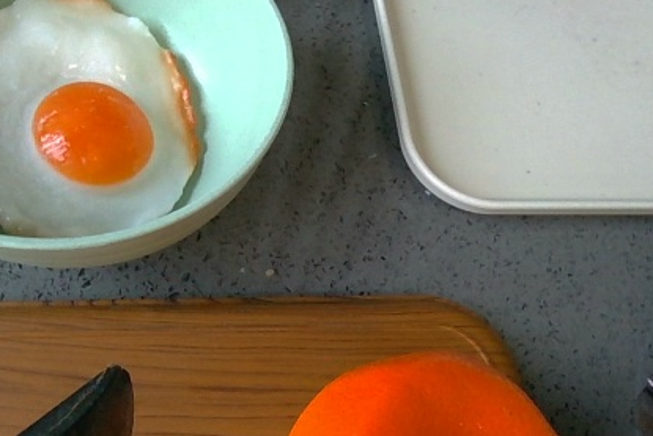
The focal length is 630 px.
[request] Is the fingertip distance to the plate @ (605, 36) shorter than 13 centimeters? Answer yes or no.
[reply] no
